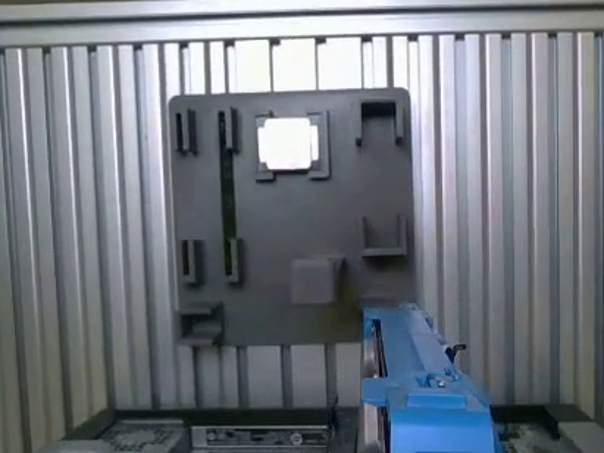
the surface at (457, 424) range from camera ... 98 millimetres
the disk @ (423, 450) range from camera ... 96 millimetres
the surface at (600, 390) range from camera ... 478 millimetres
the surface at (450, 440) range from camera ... 96 millimetres
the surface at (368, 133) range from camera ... 492 millimetres
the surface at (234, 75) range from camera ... 514 millimetres
